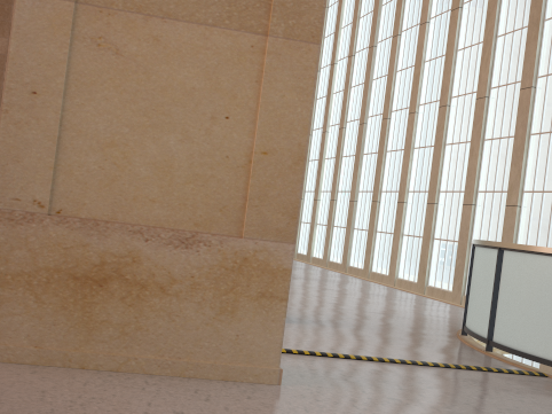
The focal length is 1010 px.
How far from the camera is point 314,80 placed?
10435mm

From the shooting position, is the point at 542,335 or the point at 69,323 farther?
the point at 542,335

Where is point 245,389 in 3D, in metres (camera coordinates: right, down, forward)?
(-0.29, 1.78, 9.89)

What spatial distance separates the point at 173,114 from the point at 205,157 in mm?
536

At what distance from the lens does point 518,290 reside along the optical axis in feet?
49.4

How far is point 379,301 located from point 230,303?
15.0 metres

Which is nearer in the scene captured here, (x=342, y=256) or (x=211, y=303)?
(x=211, y=303)

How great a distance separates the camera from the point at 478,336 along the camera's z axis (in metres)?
16.5

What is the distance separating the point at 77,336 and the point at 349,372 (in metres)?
3.50

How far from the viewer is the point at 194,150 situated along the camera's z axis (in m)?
10.2

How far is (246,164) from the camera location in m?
10.3

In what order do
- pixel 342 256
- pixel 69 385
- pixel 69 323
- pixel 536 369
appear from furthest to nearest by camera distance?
pixel 342 256, pixel 536 369, pixel 69 323, pixel 69 385

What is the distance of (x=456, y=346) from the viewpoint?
16.3 meters

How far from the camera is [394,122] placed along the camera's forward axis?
41.6 meters

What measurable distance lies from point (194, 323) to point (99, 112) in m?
2.29

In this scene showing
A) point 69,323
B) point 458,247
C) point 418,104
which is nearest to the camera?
point 69,323

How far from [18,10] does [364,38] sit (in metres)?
38.6

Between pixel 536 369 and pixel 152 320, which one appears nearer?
pixel 152 320

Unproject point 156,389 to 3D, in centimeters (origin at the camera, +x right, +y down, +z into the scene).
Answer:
(-109, 167, 934)

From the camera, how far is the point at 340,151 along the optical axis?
1911 inches

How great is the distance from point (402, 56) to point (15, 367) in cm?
3387

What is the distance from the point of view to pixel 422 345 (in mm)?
15811

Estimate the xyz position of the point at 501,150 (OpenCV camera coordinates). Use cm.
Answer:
(698, -174, 3115)
